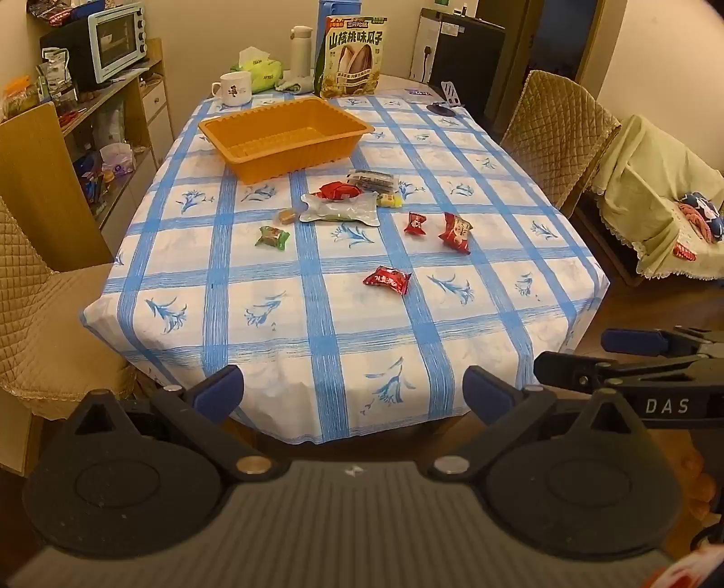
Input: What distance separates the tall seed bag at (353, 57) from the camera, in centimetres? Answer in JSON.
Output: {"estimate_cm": 75}
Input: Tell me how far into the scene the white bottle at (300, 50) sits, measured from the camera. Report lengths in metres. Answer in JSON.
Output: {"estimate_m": 0.88}
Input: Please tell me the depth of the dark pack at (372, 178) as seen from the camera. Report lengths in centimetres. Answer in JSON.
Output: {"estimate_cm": 53}
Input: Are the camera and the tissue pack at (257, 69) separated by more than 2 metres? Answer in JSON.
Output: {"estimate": false}
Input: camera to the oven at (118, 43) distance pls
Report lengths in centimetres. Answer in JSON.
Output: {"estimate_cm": 83}
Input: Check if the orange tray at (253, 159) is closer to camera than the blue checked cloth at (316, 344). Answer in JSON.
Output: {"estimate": false}
